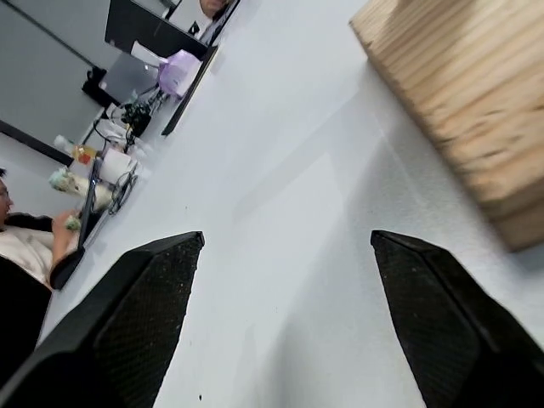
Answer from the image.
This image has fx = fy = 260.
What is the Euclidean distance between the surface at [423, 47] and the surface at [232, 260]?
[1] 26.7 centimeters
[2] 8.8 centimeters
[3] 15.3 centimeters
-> 3
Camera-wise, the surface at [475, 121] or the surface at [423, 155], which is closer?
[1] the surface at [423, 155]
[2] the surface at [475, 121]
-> 2
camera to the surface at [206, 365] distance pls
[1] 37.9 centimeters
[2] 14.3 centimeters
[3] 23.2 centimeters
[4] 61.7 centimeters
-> 2
